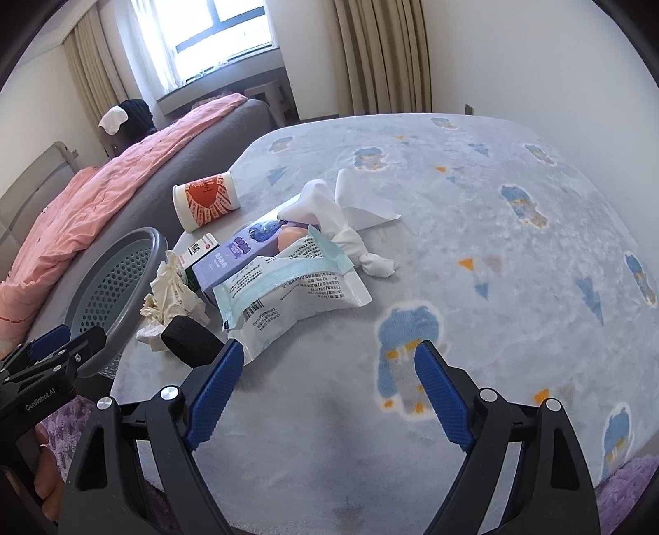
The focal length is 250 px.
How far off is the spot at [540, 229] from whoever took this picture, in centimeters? 20.8 centimeters
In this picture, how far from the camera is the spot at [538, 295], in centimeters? 16.5 centimeters
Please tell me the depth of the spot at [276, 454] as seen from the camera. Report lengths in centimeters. 13.5 centimeters
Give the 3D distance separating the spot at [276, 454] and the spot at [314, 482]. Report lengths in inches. 1.3 inches
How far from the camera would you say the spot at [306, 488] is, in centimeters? 11.7 centimeters
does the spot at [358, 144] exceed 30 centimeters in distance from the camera Yes
